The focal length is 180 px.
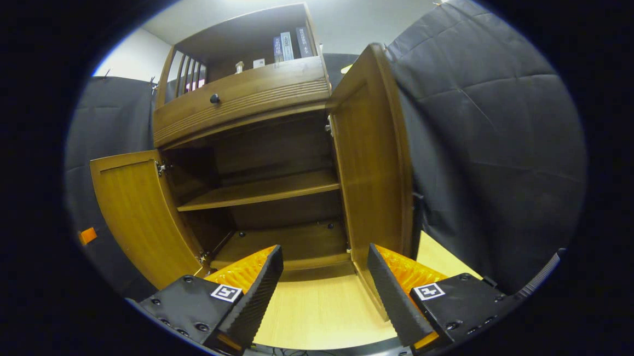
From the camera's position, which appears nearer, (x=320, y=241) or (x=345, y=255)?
(x=345, y=255)

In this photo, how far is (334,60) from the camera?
1.002 metres

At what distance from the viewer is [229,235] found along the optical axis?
2.474 feet

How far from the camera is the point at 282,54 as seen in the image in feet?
1.480

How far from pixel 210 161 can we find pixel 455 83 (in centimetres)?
121.9

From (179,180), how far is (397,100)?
2.204 feet

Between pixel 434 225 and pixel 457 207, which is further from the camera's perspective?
pixel 434 225

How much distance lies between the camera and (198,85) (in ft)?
1.966

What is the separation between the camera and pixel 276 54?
1.488ft

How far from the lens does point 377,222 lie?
0.676ft

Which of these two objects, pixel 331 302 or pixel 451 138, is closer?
pixel 331 302

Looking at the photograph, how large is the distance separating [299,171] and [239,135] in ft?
1.106

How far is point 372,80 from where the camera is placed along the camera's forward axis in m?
0.128

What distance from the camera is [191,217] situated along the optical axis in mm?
516

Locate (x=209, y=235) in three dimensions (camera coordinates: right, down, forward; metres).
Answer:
(-0.454, 0.276, 0.597)

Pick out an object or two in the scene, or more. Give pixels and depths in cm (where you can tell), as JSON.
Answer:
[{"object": "shoe cabinet", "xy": [247, 154], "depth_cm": 74.7}, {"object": "table", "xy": [312, 312]}]

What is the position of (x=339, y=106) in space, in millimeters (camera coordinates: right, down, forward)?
(37, -137, 273)

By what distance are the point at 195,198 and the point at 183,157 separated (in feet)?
0.596
